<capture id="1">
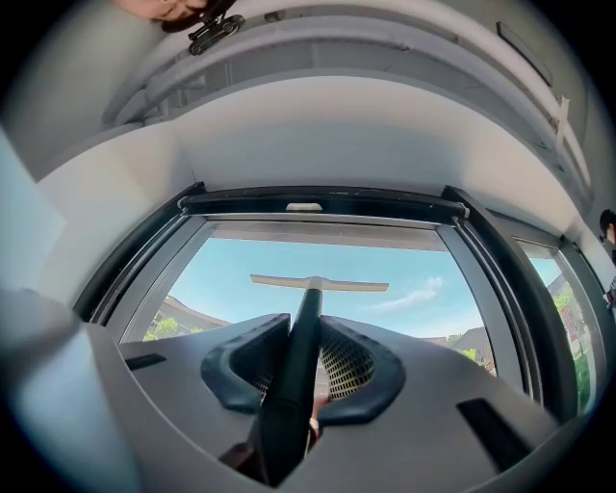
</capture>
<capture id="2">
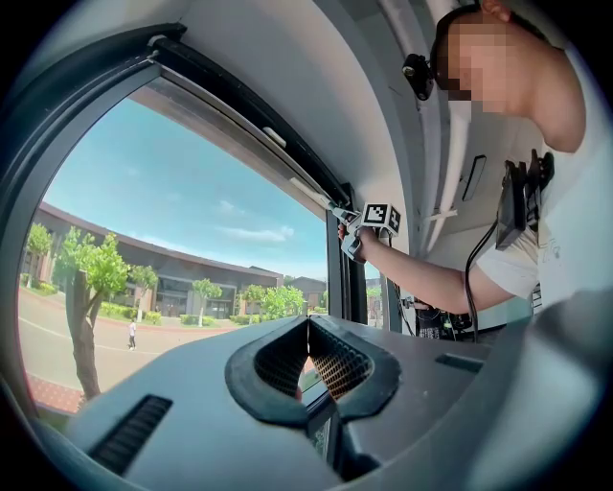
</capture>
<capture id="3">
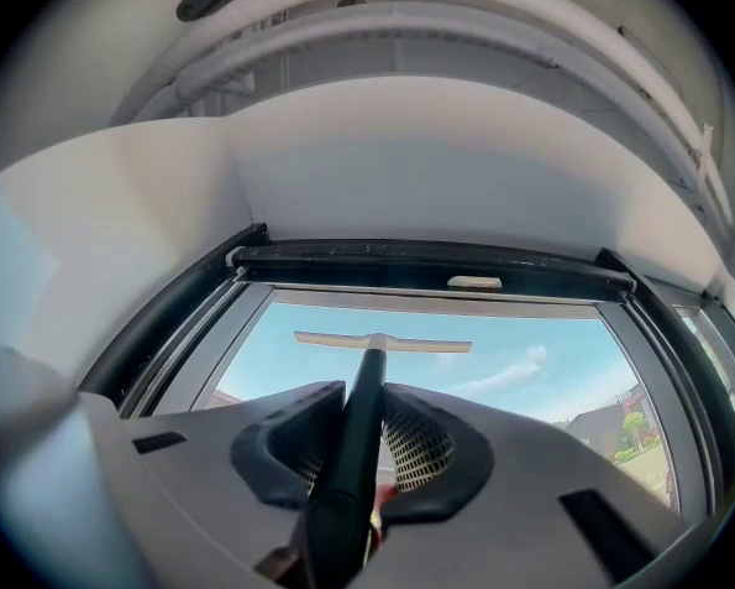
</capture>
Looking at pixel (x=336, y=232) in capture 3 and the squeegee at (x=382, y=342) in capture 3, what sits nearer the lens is the squeegee at (x=382, y=342) in capture 3.
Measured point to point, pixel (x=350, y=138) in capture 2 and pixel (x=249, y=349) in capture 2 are 646 millimetres apart.
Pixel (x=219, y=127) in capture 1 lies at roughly 334 millimetres from the camera.
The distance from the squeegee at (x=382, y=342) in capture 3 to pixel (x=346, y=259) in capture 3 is 146 millimetres.
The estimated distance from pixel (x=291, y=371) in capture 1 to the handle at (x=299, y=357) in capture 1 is 11 millimetres.
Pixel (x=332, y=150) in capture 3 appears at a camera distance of 284 millimetres.
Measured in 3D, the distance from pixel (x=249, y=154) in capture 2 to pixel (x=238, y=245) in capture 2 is 287 millimetres.
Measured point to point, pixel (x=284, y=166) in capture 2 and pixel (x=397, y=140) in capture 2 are 688 millimetres apart.
